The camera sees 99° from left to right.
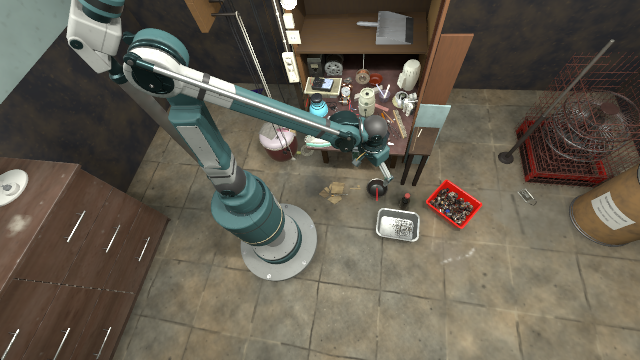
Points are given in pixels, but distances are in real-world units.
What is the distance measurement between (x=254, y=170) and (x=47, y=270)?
53.42 inches

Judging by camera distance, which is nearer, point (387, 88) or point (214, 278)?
point (387, 88)

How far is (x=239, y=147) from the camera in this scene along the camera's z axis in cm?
246.0

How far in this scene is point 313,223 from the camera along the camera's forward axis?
6.590 ft

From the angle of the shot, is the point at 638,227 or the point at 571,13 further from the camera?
the point at 571,13

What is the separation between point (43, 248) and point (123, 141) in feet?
4.021

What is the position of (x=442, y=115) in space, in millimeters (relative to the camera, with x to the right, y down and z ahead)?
(733, -386, 1653)

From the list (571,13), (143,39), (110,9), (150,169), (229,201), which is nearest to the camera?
(143,39)

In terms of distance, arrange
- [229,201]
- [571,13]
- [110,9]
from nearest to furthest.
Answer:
[110,9], [229,201], [571,13]

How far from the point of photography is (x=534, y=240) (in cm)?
181.9

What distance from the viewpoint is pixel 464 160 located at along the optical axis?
213.9cm

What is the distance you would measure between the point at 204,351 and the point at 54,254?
3.298 feet

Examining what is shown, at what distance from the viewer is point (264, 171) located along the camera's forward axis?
231.5 centimetres

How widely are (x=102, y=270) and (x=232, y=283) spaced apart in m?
0.763

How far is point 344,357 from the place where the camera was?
5.425 feet

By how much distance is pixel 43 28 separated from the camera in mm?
1710

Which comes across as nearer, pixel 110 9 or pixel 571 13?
pixel 110 9

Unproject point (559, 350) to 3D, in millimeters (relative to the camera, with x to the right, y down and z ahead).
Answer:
(1340, 954, 1546)

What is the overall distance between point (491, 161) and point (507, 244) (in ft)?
2.089

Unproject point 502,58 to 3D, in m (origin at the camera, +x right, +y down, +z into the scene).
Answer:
(1.412, -0.940, 2.138)

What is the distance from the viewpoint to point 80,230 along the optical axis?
4.917 feet

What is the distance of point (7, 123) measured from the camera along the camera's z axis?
1.578 meters

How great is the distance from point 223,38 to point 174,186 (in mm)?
1336
